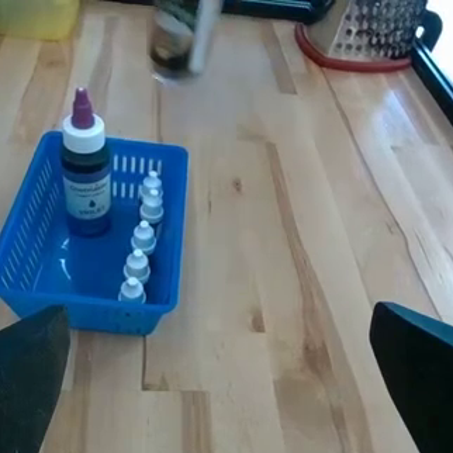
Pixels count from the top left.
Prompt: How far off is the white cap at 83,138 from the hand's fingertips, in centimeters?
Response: around 22.2 centimeters

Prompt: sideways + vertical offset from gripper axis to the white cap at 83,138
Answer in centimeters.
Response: left 7.9 centimeters, up 2.1 centimeters

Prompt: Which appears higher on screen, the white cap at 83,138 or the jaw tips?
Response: the white cap at 83,138

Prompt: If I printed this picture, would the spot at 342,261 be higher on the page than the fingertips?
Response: yes

